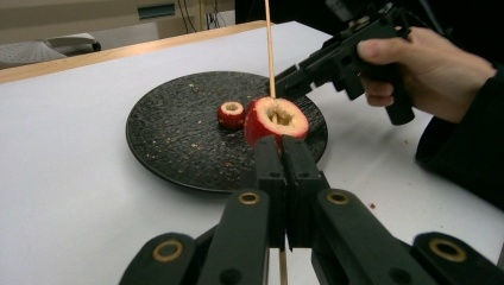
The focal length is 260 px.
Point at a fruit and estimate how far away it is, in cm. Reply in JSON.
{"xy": [232, 109], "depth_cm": 28.6}
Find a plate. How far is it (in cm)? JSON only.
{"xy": [196, 153], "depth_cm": 24.7}
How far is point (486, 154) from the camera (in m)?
0.225
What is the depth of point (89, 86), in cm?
34.4
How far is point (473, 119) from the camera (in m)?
0.220
